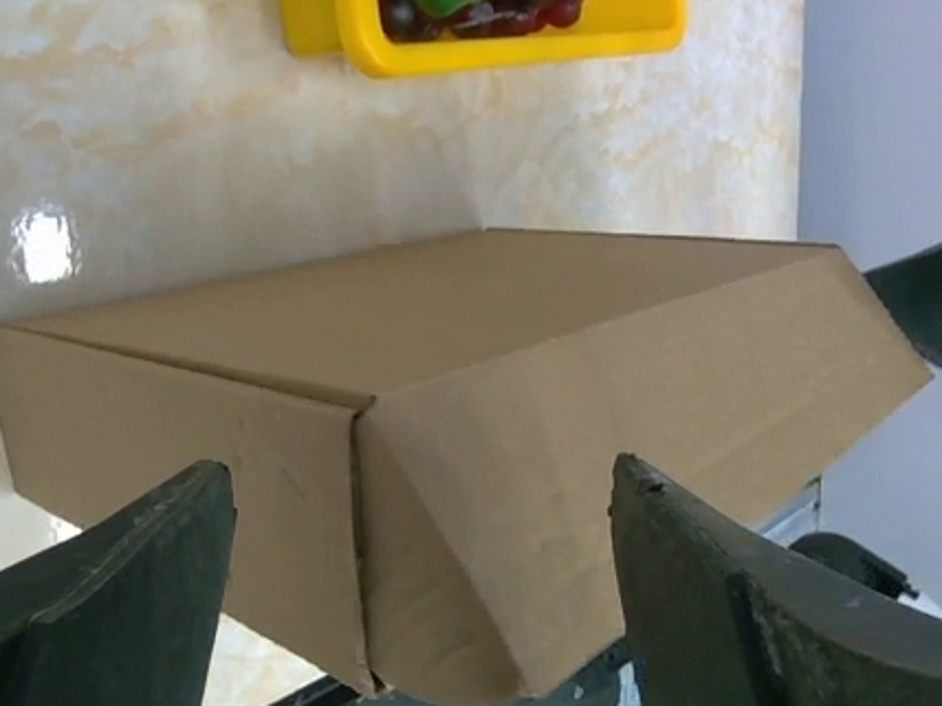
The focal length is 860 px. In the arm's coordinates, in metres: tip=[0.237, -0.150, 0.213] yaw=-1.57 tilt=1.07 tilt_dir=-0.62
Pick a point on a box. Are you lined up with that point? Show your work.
Box: pixel (417, 410)
Going straight down, the gripper lands at: (382, 472)
Gap right in the picture ≈ 0.006 m
Gap up in the picture ≈ 0.011 m
Picture right, in the arm's axes = (cos(yaw), sin(yaw)) = (cos(-1.57), sin(-1.57)) = (0.001, -1.000)
Picture up, in the arm's axes = (-sin(yaw), cos(yaw)) = (1.000, 0.001)
Move = gap right × picture right + gap up × picture up = 0.006 × (0.001, -1.000) + 0.011 × (1.000, 0.001) = (0.011, -0.006) m
Target = tip + move = (0.237, -0.150) + (0.011, -0.006) = (0.248, -0.156) m
Length of the move = √(0.011² + (-0.006)²) = 0.013 m
Lined up (within 0.02 m)? 0.013 < 0.02, so yes
